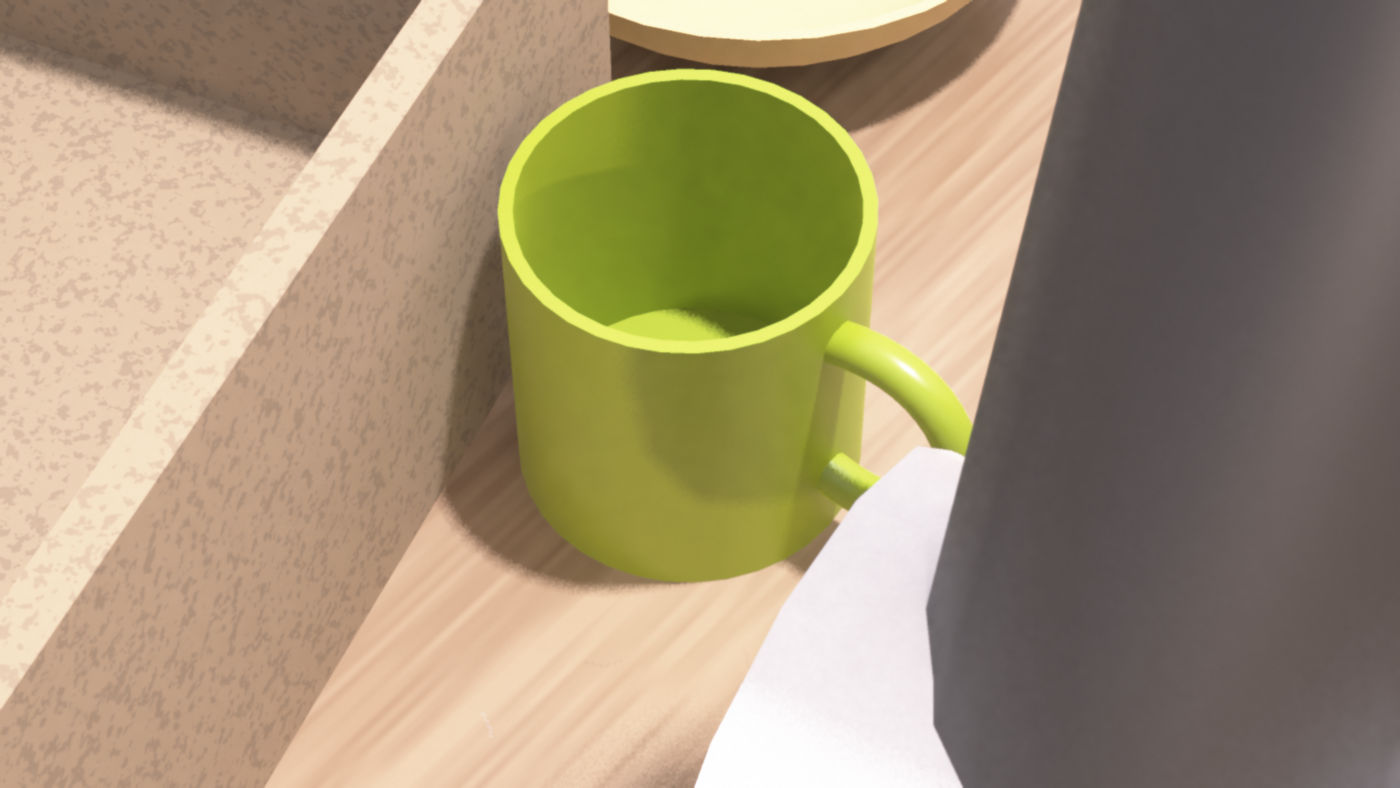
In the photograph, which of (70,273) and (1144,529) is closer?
(1144,529)

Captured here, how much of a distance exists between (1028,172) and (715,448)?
154 millimetres

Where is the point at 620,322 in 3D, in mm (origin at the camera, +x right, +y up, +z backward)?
(-19, 17, -663)

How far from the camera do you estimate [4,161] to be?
69.7 cm

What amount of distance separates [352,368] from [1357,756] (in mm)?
259

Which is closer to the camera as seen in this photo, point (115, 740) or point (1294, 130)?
point (1294, 130)

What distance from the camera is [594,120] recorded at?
60.6 cm

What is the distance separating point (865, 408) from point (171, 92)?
0.657 ft

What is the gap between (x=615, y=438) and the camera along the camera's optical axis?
0.586 metres

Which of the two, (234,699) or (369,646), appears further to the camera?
(369,646)

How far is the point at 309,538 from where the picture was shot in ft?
1.868

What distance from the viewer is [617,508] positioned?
60.6cm

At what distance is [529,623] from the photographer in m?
0.616

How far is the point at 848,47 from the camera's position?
0.679m

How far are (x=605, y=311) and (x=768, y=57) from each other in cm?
7.6

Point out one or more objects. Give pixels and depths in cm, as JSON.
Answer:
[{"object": "mug", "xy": [698, 258], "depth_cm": 65.2}]

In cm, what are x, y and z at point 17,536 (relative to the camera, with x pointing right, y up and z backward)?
(-15.3, -3.2, -62.7)

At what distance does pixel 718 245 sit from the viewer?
2.123 feet
